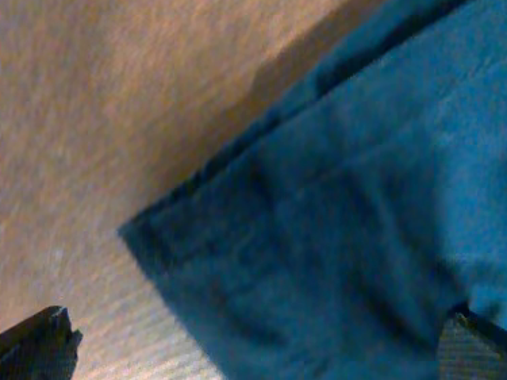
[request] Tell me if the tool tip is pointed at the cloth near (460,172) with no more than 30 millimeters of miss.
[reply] No
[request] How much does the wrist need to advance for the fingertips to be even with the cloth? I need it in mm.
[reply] The axial distance from the jaws to the cloth is 15 millimeters.
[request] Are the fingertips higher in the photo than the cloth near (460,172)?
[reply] No.
